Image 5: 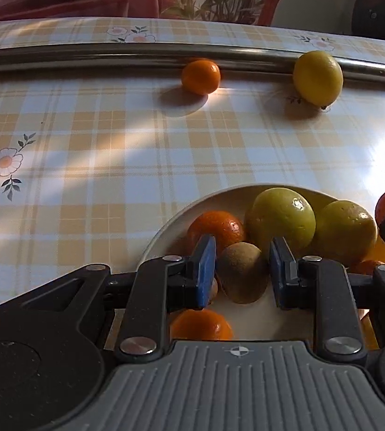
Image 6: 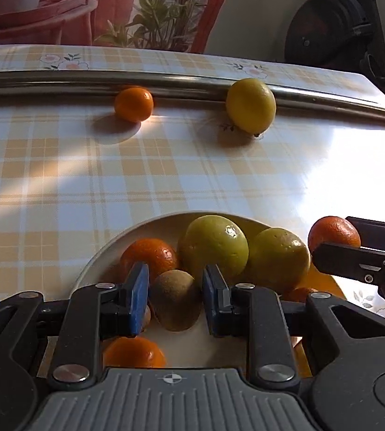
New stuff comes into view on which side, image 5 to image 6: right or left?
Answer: right
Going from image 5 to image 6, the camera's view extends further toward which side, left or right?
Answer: right
